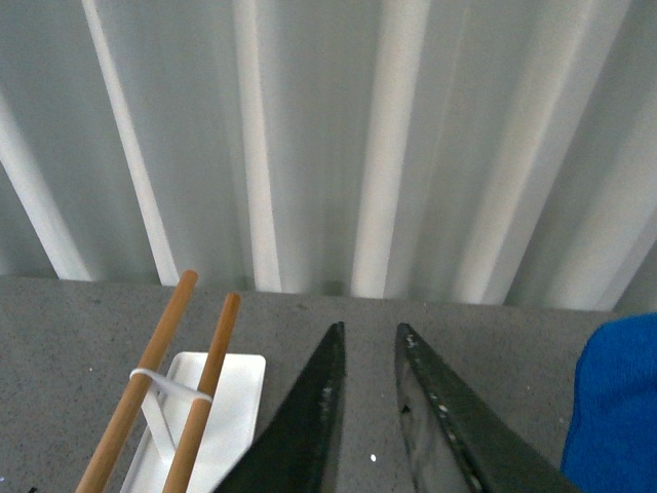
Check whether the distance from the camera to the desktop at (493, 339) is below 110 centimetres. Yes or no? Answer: Yes.
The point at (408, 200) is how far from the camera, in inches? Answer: 20.0 inches.
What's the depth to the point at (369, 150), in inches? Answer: 18.8 inches.
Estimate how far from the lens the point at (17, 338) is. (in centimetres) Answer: 51.8 centimetres.
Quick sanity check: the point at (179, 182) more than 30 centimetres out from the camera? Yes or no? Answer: Yes.
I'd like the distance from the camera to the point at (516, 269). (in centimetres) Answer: 58.6 centimetres.
